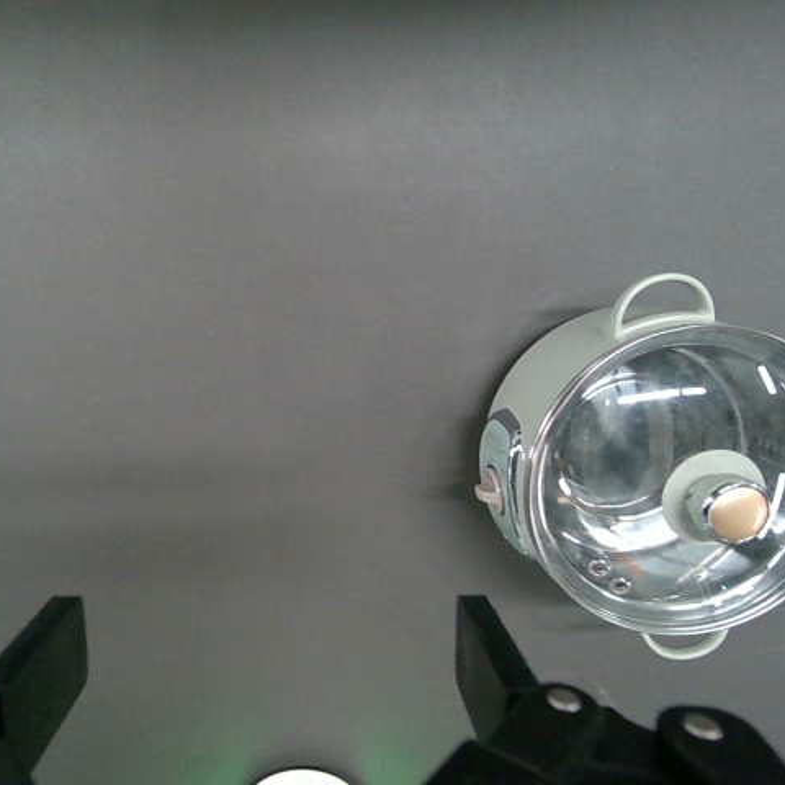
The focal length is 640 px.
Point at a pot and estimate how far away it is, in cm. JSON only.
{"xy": [650, 448], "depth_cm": 54.3}
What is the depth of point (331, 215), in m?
0.559
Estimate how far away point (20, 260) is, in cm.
57.3
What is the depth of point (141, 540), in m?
0.624
